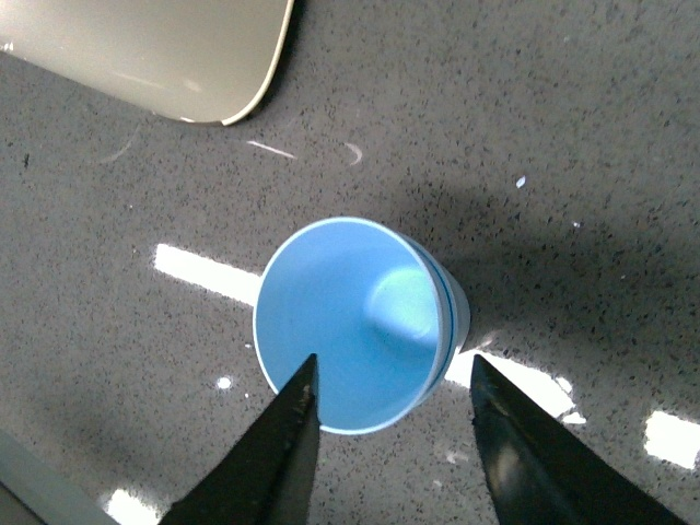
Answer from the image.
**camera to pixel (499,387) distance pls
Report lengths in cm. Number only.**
8.7

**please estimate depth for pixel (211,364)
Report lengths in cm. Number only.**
31.7

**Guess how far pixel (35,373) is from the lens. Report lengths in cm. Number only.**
42.4

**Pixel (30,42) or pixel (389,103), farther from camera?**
pixel (389,103)

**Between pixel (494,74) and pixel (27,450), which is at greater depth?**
pixel (27,450)

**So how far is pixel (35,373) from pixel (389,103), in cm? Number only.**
42.3

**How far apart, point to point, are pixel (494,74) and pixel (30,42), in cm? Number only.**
22.6

